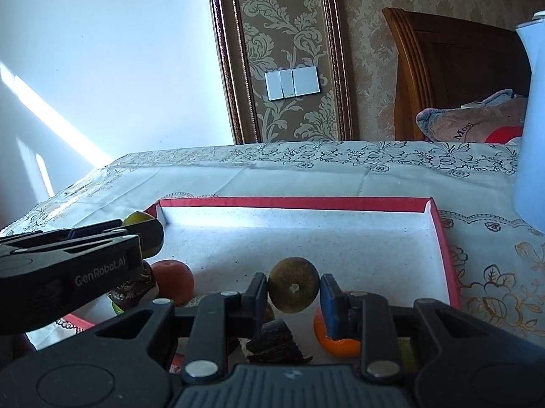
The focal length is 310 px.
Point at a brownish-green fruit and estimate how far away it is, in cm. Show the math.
Location: (293, 281)
Edge pixels: (293, 257), (293, 312)
Apparent size = 312 - 257 = 55 px
True size ~ 2.5 cm
Depth = focal length * true size / apparent size = 310 * 2.5 / 55 = 14.1 cm
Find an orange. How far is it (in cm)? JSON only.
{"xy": [344, 347], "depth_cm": 16.5}
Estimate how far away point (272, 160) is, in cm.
54.8
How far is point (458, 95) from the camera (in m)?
1.097
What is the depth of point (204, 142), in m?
0.969
